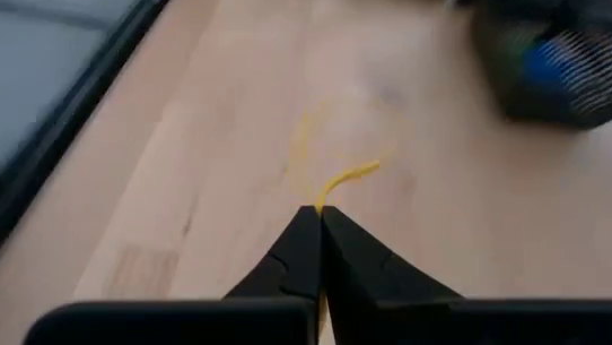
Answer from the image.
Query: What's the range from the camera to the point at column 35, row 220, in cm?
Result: About 20.5 centimetres.
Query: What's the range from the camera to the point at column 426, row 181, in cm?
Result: About 26.7 centimetres.
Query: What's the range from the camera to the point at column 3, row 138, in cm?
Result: About 23.0 centimetres.
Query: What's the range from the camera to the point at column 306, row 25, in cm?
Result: About 36.1 centimetres.
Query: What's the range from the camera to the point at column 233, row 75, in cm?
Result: About 30.3 centimetres.
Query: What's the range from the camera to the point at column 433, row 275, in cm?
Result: About 22.5 centimetres.
